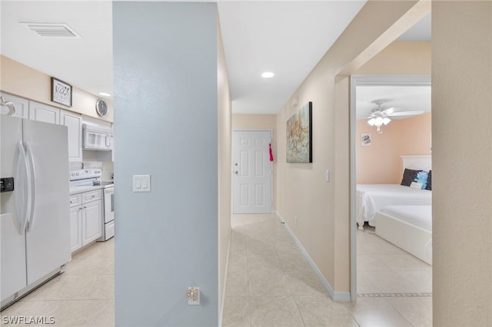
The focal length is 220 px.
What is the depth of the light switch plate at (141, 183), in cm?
157.2
